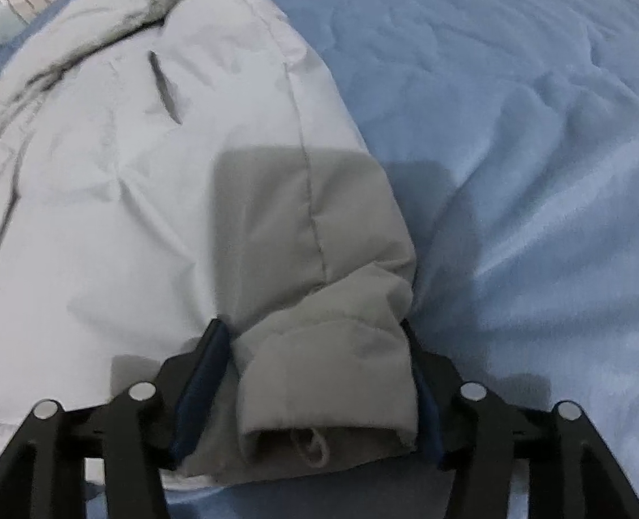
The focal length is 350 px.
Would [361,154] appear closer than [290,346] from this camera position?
No

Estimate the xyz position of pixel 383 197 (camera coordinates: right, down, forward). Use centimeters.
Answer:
(2.3, -2.2, 12.0)

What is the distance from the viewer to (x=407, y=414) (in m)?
0.080

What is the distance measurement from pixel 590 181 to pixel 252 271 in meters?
0.153

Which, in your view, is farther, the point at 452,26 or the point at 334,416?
the point at 452,26

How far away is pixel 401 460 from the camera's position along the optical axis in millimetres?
105

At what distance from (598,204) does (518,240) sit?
4.6cm

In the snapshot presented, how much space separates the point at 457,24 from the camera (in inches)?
7.53

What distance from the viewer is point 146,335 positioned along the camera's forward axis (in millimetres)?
117

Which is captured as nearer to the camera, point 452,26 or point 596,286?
point 596,286

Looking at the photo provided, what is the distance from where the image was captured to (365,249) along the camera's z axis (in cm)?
11.1

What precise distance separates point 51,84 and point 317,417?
0.474 metres

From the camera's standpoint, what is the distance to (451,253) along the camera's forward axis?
13.5 centimetres

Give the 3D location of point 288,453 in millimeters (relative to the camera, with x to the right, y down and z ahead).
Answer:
(-9, 62, 97)

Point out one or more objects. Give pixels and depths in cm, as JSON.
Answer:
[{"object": "sleeve cuff", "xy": [327, 404], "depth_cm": 7.8}]

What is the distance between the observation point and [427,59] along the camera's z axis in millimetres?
183

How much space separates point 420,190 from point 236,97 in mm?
95

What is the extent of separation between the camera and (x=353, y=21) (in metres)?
0.218
